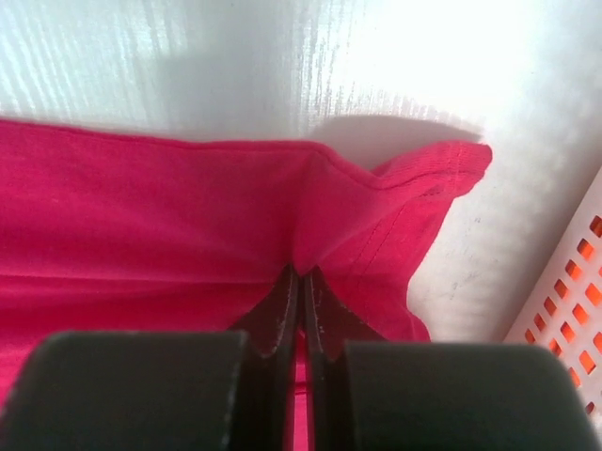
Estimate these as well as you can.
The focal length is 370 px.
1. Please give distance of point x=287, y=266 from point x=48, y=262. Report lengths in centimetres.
Roughly 8.1 centimetres
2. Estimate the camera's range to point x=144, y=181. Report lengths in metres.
Roughly 0.117 metres
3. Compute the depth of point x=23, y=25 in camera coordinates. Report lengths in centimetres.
Roughly 9.3 centimetres
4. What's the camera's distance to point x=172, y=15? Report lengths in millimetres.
Roughly 97 millimetres
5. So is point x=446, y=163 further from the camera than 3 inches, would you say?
Yes
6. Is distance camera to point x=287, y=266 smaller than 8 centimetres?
No
